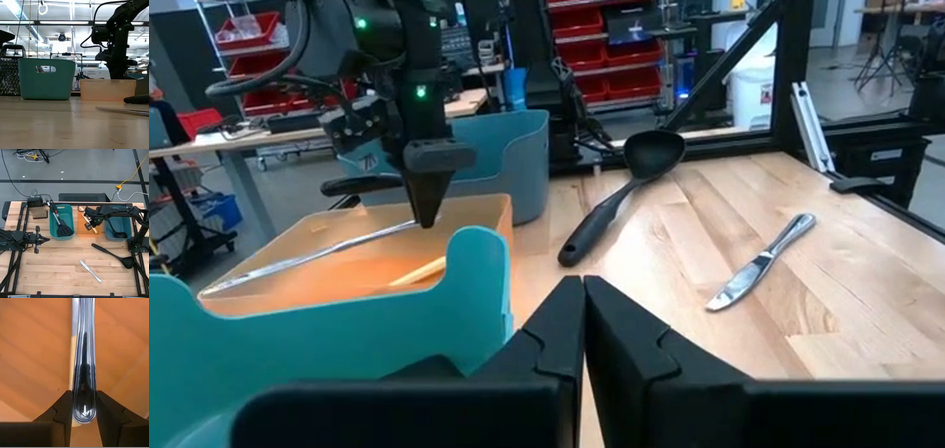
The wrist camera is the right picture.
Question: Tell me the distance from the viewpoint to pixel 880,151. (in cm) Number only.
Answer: 68.3

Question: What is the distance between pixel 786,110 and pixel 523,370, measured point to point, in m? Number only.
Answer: 0.740

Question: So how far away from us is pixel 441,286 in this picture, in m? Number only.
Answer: 0.301

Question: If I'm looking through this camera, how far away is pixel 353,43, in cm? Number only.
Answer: 30.6

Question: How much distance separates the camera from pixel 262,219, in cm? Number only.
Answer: 257.0

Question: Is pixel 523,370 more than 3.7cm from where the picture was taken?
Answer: yep

